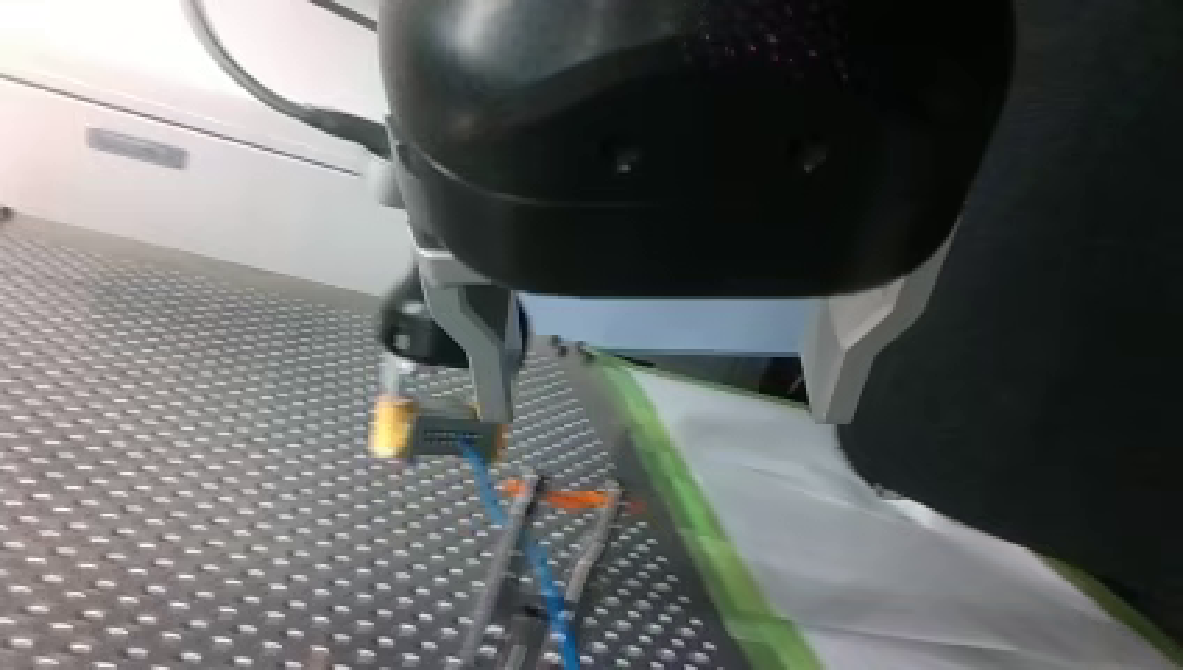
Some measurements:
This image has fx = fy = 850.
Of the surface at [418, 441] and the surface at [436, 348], the surface at [418, 441] is lower.
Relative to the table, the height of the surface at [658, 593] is 0 mm.
